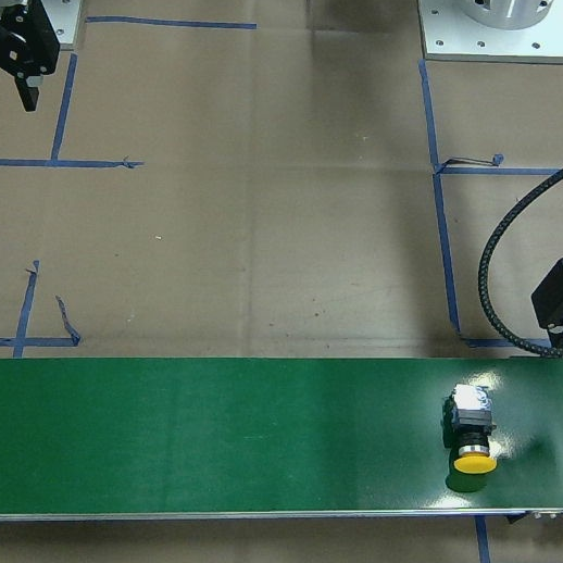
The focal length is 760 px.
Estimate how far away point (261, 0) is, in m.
1.116
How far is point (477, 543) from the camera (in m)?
0.764
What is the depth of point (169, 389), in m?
0.753
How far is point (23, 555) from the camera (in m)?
0.734
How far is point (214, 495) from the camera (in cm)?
70.4
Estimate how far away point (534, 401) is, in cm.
76.7
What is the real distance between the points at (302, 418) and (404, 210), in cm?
32.0
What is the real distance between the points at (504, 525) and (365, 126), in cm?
51.9
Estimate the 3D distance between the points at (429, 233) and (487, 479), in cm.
31.8
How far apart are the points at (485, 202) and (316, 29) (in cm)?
36.0
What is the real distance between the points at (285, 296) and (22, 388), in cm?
30.1
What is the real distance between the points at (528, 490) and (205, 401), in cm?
32.1
